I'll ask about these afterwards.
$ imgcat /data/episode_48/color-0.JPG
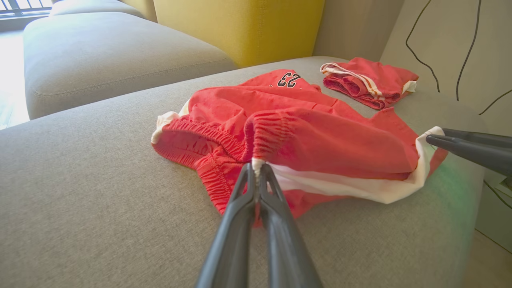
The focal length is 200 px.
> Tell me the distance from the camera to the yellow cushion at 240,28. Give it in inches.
25.4 inches.
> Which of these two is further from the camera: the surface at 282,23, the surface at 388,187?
The surface at 282,23.
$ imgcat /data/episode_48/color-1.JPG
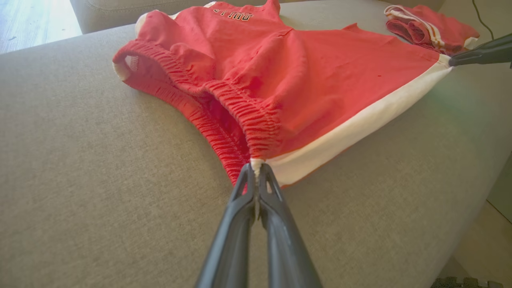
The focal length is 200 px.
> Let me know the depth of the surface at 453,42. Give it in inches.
13.1 inches.
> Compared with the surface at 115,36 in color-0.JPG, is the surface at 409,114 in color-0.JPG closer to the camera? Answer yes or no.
Yes.
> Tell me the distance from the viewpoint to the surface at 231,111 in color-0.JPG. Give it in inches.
8.7 inches.
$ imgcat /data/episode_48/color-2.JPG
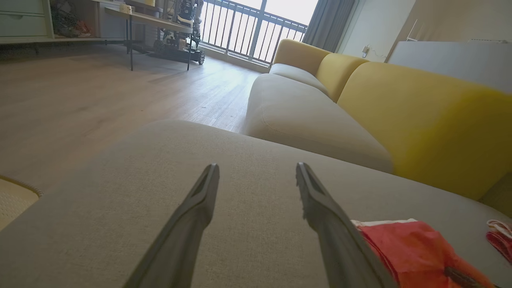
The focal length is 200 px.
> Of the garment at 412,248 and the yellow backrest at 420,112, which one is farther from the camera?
The yellow backrest.
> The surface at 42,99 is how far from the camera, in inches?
40.4 inches.
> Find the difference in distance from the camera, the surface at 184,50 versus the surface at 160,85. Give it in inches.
30.2 inches.
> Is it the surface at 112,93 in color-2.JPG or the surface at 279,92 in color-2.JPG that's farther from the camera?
The surface at 112,93 in color-2.JPG.
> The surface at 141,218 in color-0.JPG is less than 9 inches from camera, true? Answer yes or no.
Yes.
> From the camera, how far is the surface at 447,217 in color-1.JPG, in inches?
7.0 inches.
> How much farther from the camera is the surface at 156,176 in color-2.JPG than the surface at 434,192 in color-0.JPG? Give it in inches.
3.0 inches.
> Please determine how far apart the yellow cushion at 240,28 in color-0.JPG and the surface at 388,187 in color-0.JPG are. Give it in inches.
25.0 inches.
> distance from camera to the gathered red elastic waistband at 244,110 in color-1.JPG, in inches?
4.7 inches.
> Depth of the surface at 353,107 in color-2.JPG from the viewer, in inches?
49.5 inches.
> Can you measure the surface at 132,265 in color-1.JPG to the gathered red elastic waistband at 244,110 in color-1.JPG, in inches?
4.9 inches.
